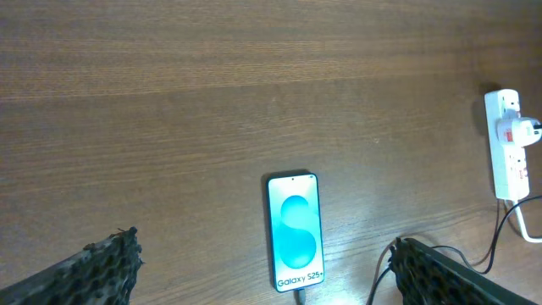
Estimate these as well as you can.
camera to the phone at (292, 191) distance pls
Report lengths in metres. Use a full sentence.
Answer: Along the camera's viewing axis, the phone at (292, 191) is 0.380 m out.
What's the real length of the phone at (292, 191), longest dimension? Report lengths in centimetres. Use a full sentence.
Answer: In real life, the phone at (292, 191) is about 15.5 cm long.
